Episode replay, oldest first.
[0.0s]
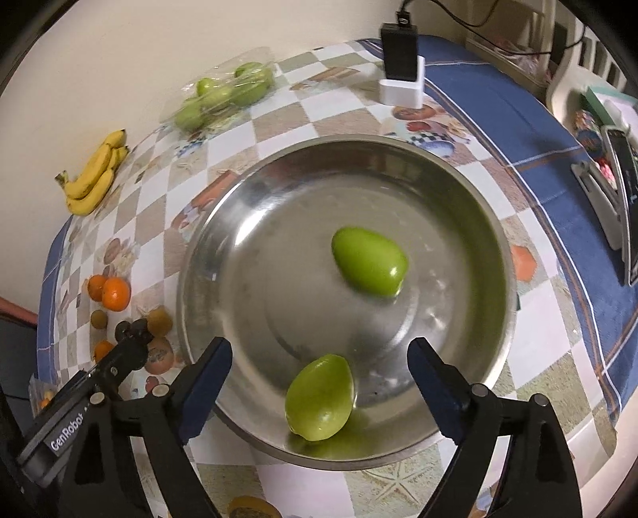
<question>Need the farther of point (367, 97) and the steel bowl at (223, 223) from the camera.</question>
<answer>Point (367, 97).</answer>
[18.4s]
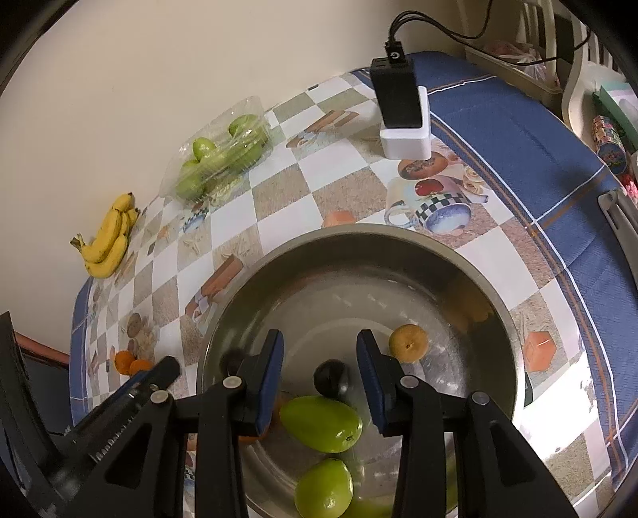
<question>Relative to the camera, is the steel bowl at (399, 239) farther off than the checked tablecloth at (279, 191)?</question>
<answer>No.</answer>
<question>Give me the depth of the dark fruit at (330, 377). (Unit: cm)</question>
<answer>Approx. 14.7 cm.</answer>
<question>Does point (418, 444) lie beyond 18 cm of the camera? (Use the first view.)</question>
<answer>No.</answer>
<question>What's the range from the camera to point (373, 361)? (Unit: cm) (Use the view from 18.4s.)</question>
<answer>Approx. 9.1 cm.</answer>
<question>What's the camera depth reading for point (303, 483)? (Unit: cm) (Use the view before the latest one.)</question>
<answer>Approx. 12.8 cm.</answer>
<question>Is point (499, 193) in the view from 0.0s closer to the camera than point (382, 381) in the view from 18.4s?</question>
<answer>No.</answer>
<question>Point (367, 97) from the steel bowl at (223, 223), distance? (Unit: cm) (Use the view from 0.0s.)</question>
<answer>Approx. 22.3 cm.</answer>
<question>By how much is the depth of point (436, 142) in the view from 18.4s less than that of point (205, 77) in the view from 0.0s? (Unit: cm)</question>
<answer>7.6 cm.</answer>
